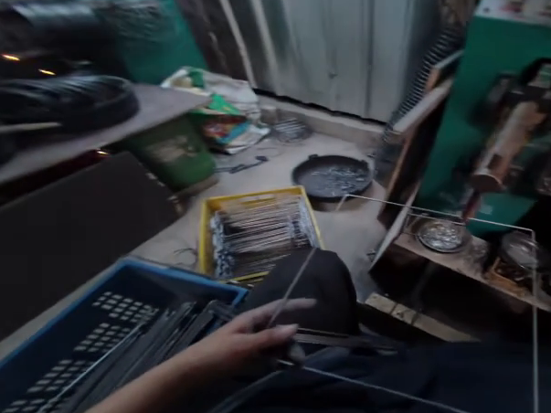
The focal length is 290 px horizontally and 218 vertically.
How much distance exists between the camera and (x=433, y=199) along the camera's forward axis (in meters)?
0.84

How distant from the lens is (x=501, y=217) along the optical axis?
718 millimetres

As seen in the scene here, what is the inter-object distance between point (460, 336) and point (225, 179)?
4.565 feet

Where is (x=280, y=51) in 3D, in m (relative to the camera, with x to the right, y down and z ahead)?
(0.029, -1.043, 1.532)

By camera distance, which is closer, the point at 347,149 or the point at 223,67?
the point at 347,149

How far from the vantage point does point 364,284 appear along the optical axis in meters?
0.97

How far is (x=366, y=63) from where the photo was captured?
1.25m

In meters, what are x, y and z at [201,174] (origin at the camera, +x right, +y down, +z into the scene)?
(-0.304, -0.192, 1.501)

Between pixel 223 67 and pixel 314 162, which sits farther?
pixel 223 67

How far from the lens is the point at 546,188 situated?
1.582 ft

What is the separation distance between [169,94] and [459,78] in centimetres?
124.0

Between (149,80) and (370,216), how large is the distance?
48.73 inches

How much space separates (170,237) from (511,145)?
4.423 feet

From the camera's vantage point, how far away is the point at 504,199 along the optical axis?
0.69m

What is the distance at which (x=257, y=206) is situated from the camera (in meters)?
1.20

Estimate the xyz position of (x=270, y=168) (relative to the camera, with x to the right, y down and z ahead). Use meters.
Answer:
(-0.016, -0.256, 1.574)

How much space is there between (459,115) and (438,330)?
80.6 cm

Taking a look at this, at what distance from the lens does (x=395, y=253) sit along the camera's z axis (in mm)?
967

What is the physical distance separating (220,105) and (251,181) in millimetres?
506

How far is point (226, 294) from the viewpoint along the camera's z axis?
0.90 metres
